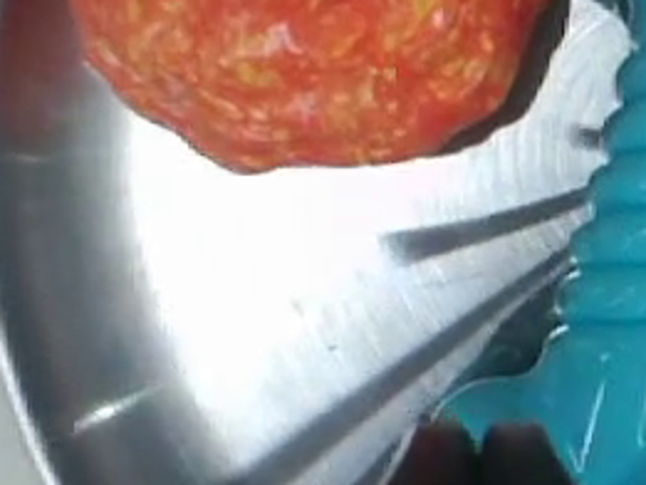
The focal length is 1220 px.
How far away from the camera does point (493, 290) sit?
0.717 feet

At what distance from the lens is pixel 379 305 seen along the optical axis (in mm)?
222

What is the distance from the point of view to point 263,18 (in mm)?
172

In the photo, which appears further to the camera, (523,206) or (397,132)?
(523,206)

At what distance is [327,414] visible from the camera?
22.5 cm

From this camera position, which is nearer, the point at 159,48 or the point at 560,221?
the point at 159,48

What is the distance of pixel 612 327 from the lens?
19.2 cm

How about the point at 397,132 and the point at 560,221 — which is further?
the point at 560,221

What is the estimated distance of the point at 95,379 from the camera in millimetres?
227

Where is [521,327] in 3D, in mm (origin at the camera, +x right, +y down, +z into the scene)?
(36, 15, 218)

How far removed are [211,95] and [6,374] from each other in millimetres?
77

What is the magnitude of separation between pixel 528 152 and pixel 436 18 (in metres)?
0.052

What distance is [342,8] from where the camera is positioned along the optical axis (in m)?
0.170

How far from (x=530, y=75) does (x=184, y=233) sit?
0.069 m

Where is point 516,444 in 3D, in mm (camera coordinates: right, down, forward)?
(17, 18, 109)

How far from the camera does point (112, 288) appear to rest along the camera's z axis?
0.228m

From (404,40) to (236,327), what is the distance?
76mm

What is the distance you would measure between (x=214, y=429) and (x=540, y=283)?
6.5 centimetres

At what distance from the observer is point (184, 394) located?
0.228 m

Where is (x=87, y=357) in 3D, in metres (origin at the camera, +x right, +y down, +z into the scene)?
(-0.042, 0.021, 0.227)
